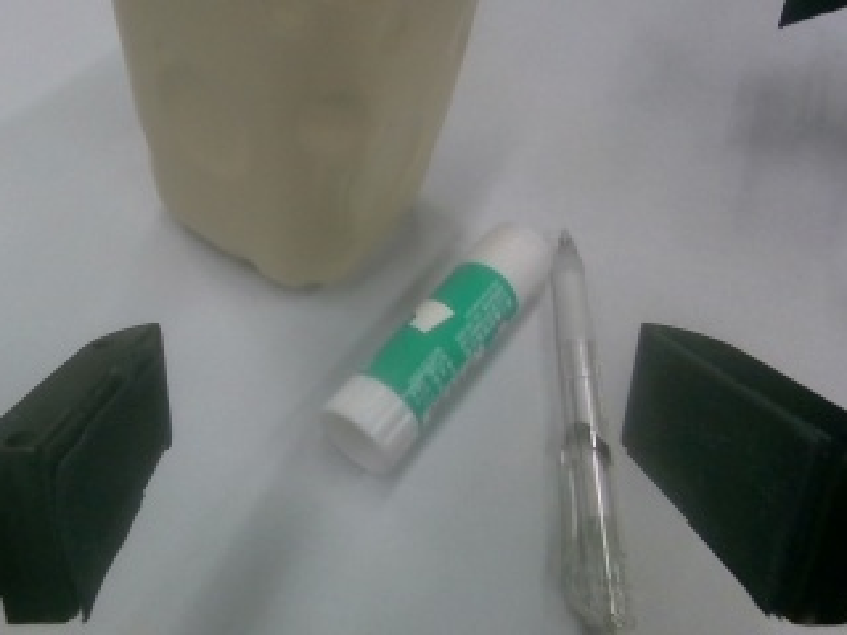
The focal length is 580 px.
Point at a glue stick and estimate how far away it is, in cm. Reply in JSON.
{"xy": [379, 411], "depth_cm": 15.6}
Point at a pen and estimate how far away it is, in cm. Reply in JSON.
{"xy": [594, 583], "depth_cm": 15.5}
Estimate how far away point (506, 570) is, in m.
0.159
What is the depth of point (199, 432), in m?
0.171
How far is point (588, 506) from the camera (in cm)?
16.5
